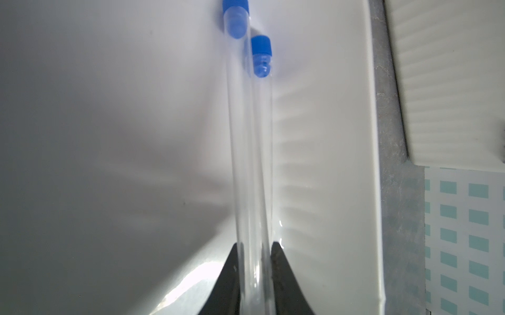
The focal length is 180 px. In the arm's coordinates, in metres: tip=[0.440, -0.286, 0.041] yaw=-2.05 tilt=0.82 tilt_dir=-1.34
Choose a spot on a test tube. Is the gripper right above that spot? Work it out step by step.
Test tube: pixel (255, 267)
Spot straight below the gripper: (234, 238)
Gap right in the picture ≈ -0.009 m (measured in the arm's xy plane; from this camera angle, the point appears right of the landing spot)
Gap up in the picture ≈ 0.001 m
Picture right, in the arm's axes = (cos(yaw), sin(yaw)) = (cos(-2.05), sin(-2.05)) = (-0.461, -0.887)
Picture up, in the arm's axes = (-sin(yaw), cos(yaw)) = (0.887, -0.461)
Move = gap right · picture right + gap up · picture up = -0.009 · (-0.461, -0.887) + 0.001 · (0.887, -0.461) = (0.005, 0.008) m
New position = tip + move = (0.440, -0.286) + (0.005, 0.008) = (0.445, -0.278) m
Distance to move = √(0.005² + 0.008²) = 0.009 m
Lined up (within 0.02 m)? 0.009 < 0.02, so yes
